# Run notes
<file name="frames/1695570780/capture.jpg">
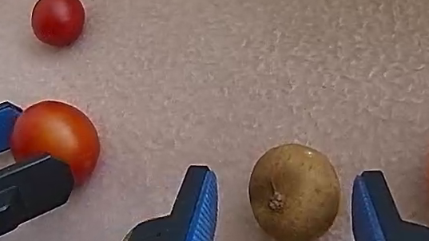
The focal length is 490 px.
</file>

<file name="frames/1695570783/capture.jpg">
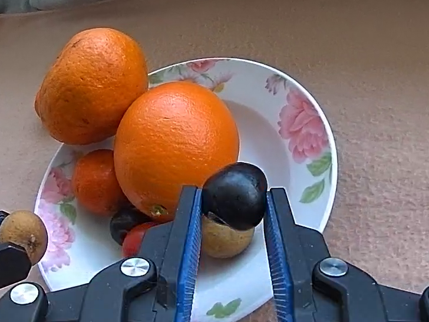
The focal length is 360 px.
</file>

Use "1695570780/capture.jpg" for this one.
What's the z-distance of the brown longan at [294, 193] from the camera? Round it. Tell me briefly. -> 13 centimeters from the camera.
